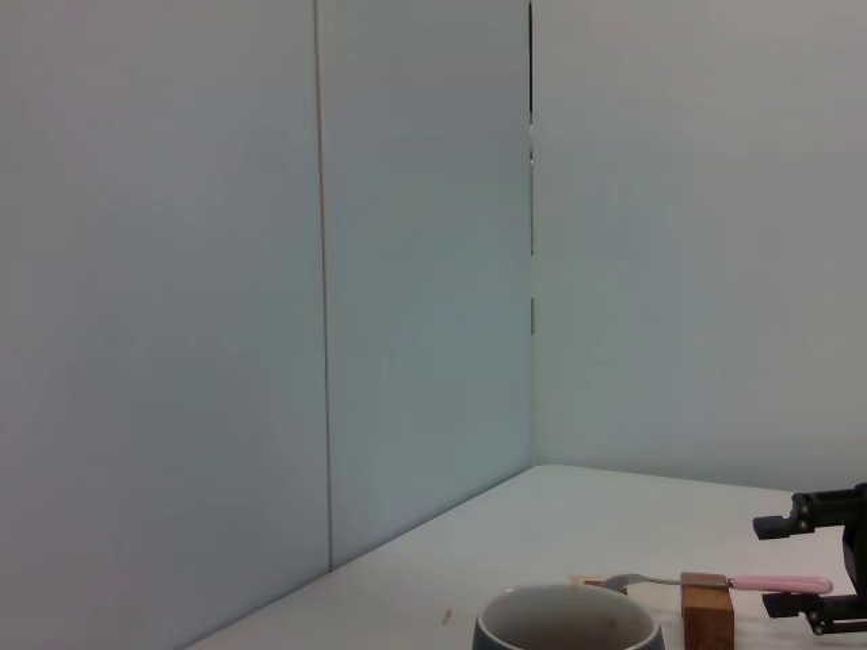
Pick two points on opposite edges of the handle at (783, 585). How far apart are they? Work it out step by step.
True span: about 7.0 cm
Edge pixels: (729, 585), (832, 585)
Span in pixels = 832 - 729 = 103 px
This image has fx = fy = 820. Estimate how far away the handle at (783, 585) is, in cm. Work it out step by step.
Distance = focal length * true span / span in pixels = 820 * 7.0 / 103 = 55.7 cm
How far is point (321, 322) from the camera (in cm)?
69.9
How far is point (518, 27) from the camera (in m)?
1.04
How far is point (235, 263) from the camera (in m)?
0.61
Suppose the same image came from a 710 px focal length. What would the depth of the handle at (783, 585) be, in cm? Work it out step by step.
Distance = focal length * true span / span in pixels = 710 * 7.0 / 103 = 48.3 cm
